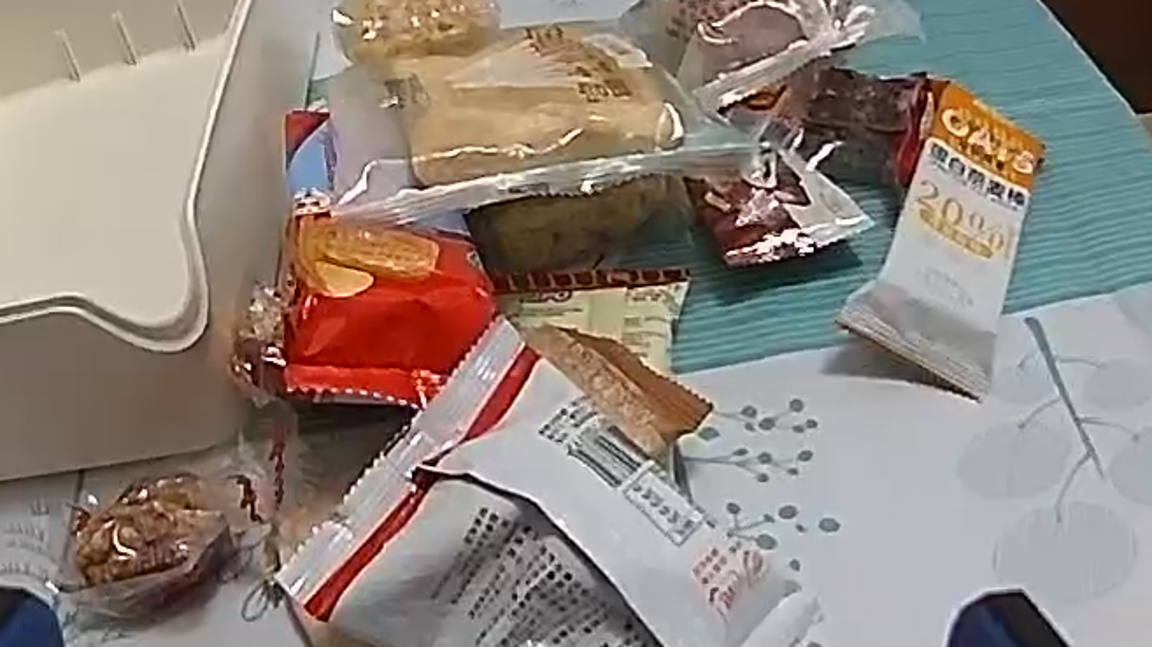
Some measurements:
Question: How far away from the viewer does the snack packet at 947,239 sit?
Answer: 0.324 meters

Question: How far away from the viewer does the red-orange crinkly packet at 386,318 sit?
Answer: 0.292 meters

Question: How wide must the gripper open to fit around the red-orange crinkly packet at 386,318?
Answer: 0.058 meters

